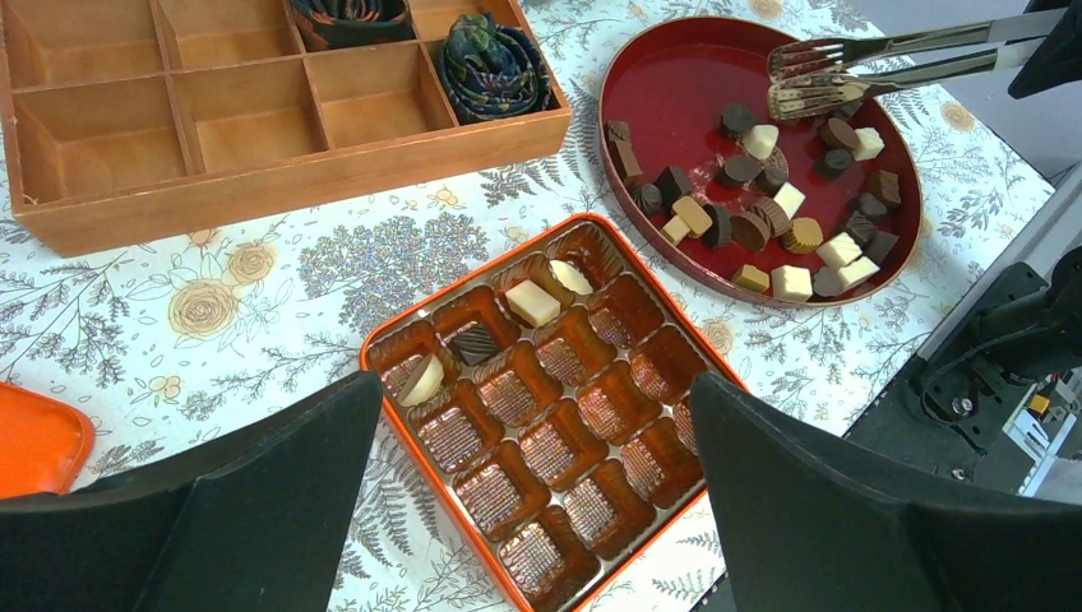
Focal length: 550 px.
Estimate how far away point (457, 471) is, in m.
0.311
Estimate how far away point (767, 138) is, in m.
0.480
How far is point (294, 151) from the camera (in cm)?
39.6
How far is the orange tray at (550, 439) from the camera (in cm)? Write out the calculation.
True span ≈ 18.3 cm
Opposite edges: (471, 274), (656, 536)
Span in pixels = sqrt((656 - 471)^2 + (536 - 274)^2) = 321 px
Distance = focal length * true span / span in pixels = 550 * 18.3 / 321 = 31.4 cm
